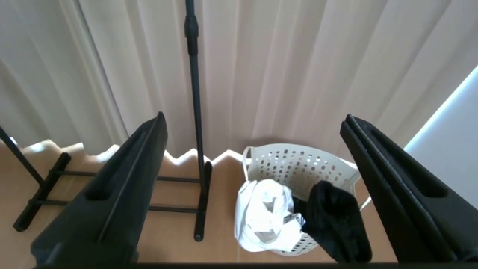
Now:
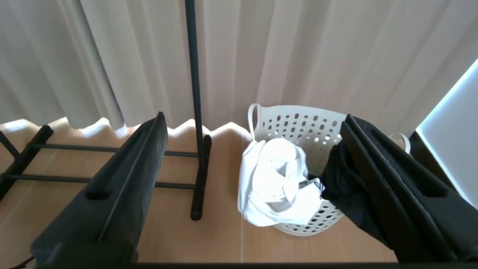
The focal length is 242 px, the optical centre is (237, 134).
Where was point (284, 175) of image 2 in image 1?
[271, 211]
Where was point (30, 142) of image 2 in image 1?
[52, 169]
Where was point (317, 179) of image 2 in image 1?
[299, 214]
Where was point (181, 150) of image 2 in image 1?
[184, 176]
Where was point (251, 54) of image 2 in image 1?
[246, 97]
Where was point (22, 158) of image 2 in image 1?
[45, 185]
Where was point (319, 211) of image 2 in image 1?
[301, 240]
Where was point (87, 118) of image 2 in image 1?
[100, 144]
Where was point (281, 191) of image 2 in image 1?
[269, 225]
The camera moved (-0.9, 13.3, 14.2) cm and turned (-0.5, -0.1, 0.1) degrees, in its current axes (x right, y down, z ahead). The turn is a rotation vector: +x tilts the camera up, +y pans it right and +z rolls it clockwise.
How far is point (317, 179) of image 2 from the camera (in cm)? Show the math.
Match in image 1: (299, 214)
Lens distortion: small
Corrected for the turn = (299, 214) rotated by (0.5, 0.1, -0.1) degrees = (299, 212)
Disparity in y = 212 - 179 = 33 px
Pixels from centre = 212 - 134 = 78 px
Depth = (focal length * move down - pixels from centre * move ahead) / disparity = (242 * 13.3 - 78 * 14.2) / 33 = (3218.6 - 1107.6) / 33 = 2111 / 33 = 64.0 cm
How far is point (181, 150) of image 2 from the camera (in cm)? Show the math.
Match in image 1: (184, 176)
Lens distortion: small
Corrected for the turn = (184, 176) rotated by (0.5, 0.1, -0.1) degrees = (185, 174)
Disparity in y = 174 - 150 = 24 px
Pixels from centre = 174 - 134 = 40 px
Depth = (focal length * move down - pixels from centre * move ahead) / disparity = (242 * 13.3 - 40 * 14.2) / 24 = (3218.6 - 568) / 24 = 2650.6 / 24 = 110.4 cm
